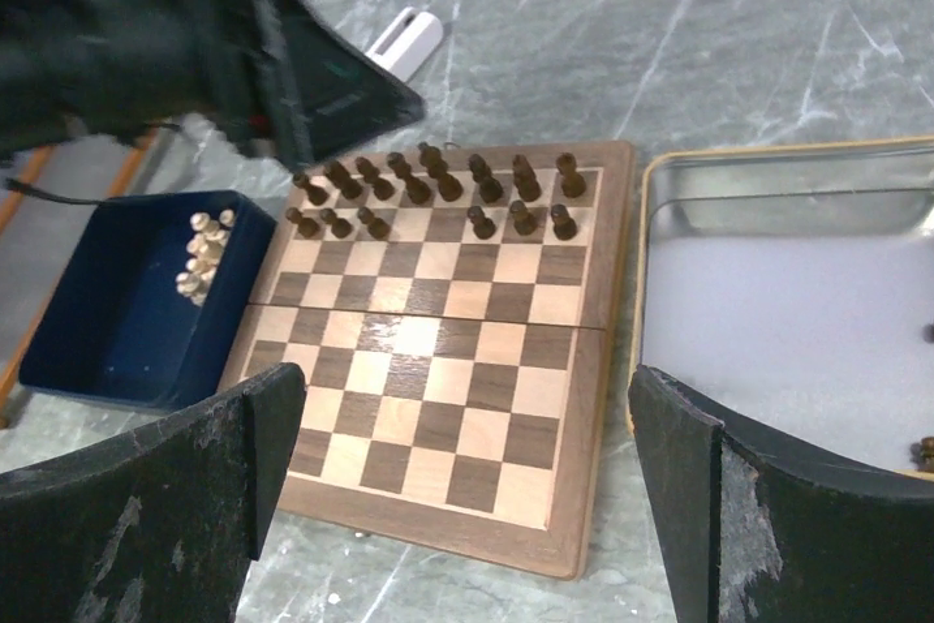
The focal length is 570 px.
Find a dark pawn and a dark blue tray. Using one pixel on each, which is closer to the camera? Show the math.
Dark pawn: at (482, 224), depth ≈ 39.6 cm
Dark blue tray: at (129, 348), depth ≈ 51.3 cm
Compare the depths: 39.6 < 51.3
Answer: dark pawn
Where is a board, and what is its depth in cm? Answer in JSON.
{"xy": [443, 326], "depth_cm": 38.6}
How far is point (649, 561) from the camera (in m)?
0.313
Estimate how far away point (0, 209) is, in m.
0.648
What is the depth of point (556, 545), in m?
0.309
